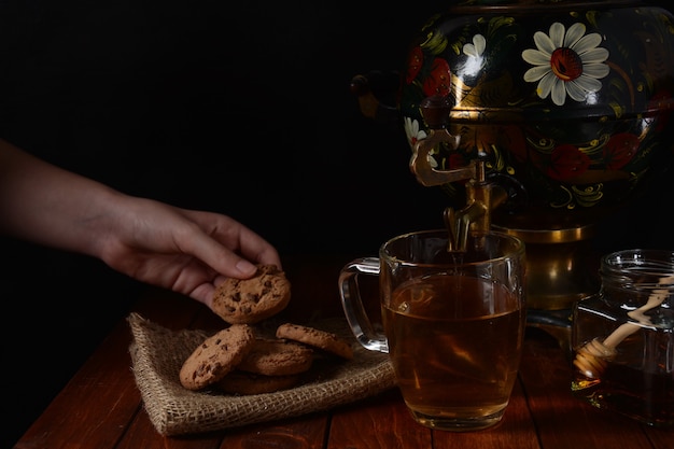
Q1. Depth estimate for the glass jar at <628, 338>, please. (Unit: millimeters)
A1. 917 millimeters

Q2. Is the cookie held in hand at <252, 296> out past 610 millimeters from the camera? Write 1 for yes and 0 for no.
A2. 1

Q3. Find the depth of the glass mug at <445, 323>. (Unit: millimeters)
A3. 873 millimeters

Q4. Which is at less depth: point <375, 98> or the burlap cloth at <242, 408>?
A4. the burlap cloth at <242, 408>

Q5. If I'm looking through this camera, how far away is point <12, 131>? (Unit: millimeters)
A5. 1308 millimeters

